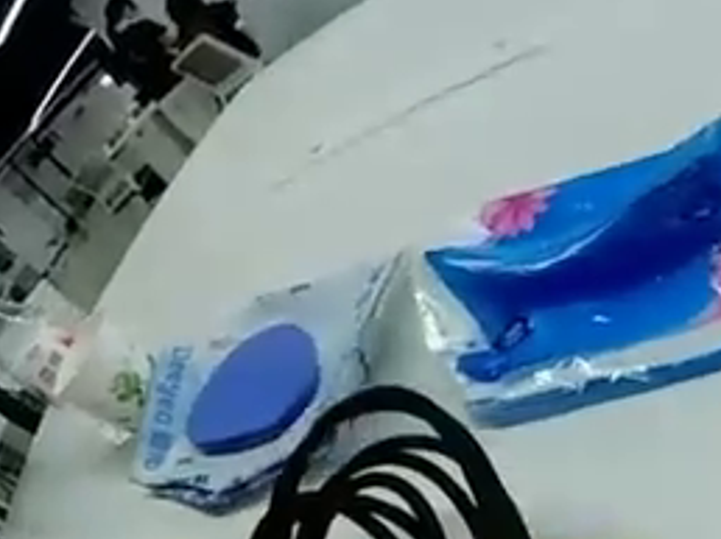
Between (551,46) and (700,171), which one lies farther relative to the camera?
(551,46)

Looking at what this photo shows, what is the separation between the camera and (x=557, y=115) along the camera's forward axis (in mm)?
309

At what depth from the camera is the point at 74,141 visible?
5285mm

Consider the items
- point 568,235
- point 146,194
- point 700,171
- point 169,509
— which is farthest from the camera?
point 146,194

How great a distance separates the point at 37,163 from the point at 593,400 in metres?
6.108

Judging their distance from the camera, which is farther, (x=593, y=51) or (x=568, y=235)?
(x=593, y=51)

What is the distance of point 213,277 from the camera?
51.7 cm

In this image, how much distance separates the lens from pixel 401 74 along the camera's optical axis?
0.543 meters

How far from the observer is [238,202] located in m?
0.619

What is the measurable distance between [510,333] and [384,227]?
0.510 feet

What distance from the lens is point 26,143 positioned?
5.104 metres

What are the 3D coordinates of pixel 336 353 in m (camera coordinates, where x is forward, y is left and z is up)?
(0.282, 0.012, -0.040)

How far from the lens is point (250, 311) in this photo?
0.372m

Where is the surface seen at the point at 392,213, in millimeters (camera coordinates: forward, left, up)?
(360, -19, 34)

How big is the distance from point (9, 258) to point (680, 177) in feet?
19.495

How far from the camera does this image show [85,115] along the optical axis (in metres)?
5.295

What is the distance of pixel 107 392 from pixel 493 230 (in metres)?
0.275

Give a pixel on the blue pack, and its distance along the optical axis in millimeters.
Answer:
(610, 275), 192 millimeters

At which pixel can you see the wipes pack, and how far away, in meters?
(255,395), 0.308 meters

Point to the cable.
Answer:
(401, 520)
